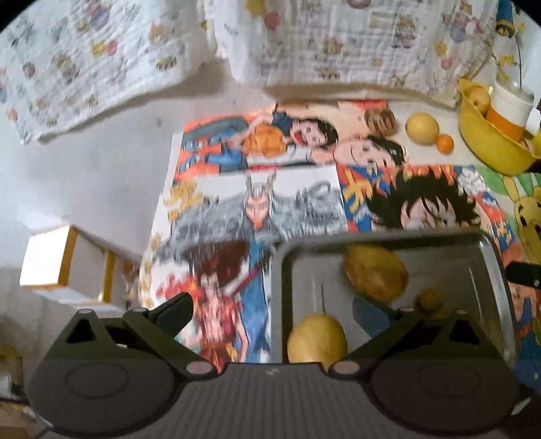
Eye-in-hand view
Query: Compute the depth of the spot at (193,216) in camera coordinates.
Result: approximately 32 cm
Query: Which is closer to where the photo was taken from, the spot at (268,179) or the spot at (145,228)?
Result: the spot at (268,179)
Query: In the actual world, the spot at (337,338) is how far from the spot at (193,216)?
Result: approximately 23 cm
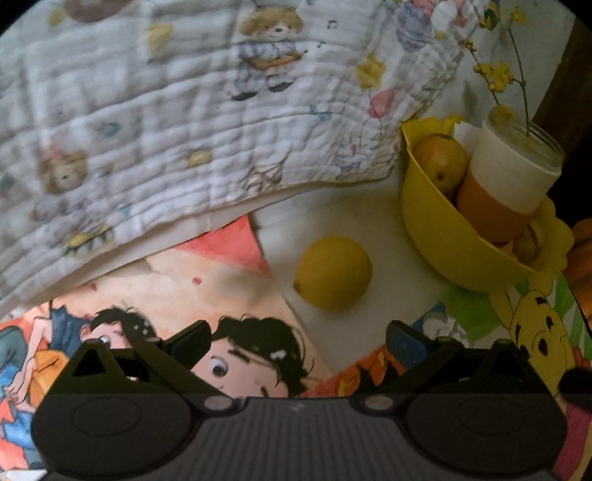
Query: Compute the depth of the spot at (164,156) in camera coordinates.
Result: approximately 13 cm
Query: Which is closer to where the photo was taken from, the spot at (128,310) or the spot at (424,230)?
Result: the spot at (128,310)
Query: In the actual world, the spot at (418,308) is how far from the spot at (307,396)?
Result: approximately 13 cm
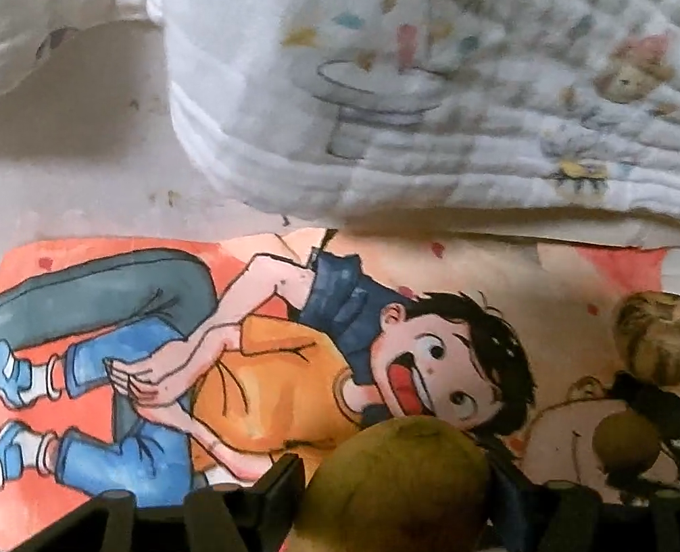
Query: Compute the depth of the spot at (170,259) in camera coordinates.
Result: approximately 23 cm
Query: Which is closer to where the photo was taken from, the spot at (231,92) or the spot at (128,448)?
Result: the spot at (231,92)
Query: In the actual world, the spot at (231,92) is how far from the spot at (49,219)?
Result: approximately 16 cm
